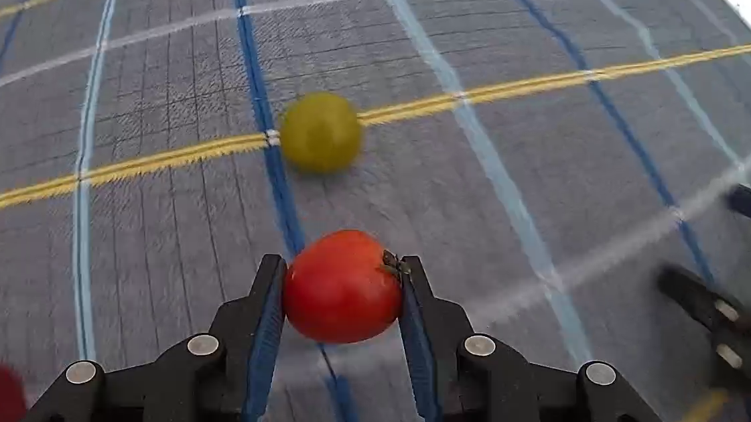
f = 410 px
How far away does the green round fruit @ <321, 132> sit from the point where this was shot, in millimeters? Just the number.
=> 170
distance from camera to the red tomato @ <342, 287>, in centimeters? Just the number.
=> 10.4
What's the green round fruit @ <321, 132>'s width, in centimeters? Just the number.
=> 3.6
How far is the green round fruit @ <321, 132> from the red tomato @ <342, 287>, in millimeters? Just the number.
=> 80
